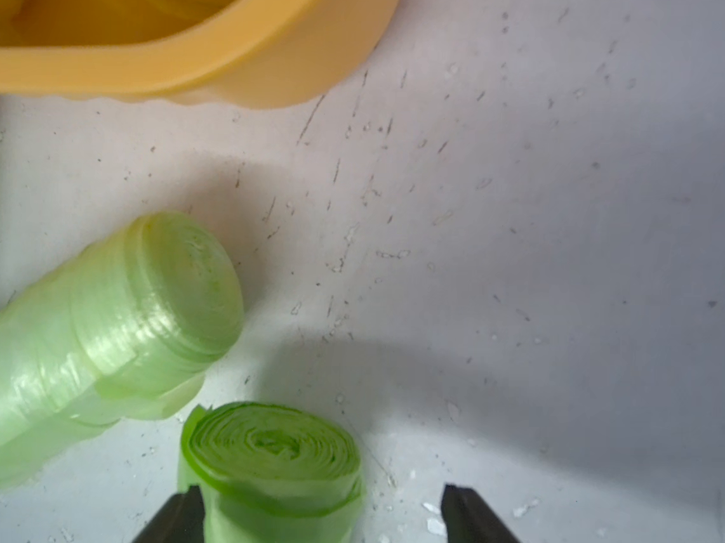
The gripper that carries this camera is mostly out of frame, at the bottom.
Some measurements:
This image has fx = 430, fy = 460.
claw alignment to the pale green roll at (99,349) = left by 2.4 inches, up by 0.7 inches
axial distance tip to the pale green roll at (99,349) = 1.2 inches
